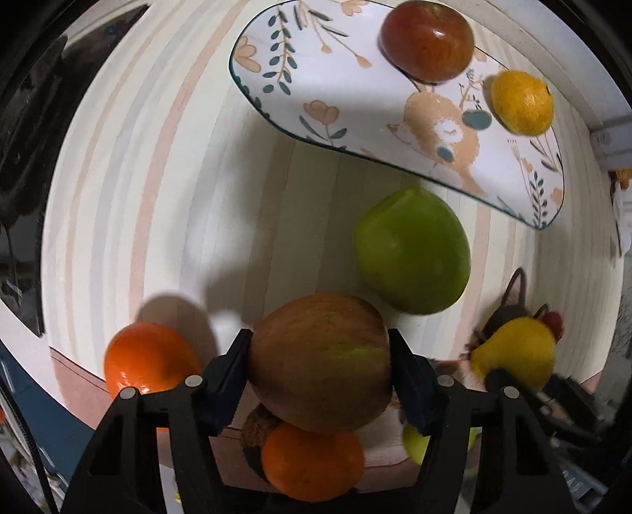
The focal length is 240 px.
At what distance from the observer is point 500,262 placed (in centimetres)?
14.8

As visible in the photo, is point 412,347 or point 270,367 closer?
point 270,367

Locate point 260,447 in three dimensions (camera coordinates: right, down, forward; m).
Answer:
(-0.043, 0.134, 0.141)

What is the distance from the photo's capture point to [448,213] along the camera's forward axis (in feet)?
0.304

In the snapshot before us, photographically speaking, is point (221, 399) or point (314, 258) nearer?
point (221, 399)

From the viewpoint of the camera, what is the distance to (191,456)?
41 mm

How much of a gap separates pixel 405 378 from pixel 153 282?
0.148 meters

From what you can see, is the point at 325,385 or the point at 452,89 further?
the point at 452,89

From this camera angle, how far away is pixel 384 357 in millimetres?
85

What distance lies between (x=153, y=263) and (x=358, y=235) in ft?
0.404

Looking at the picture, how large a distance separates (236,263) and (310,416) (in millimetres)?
89

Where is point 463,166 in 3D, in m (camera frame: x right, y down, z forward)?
(0.097, -0.068, 0.130)

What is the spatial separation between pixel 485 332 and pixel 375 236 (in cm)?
13.5

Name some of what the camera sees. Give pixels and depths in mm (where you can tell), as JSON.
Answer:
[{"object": "brownish apple", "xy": [320, 360], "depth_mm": 80}, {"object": "green apple", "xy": [413, 251], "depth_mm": 88}, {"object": "small yellow orange", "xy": [521, 101]}, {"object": "red apple", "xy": [427, 40]}, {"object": "floral oval plate", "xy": [336, 91], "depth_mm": 121}]

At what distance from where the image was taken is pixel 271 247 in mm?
132

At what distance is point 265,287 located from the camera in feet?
0.439

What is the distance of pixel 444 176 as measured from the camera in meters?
0.115

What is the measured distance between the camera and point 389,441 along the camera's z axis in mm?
150
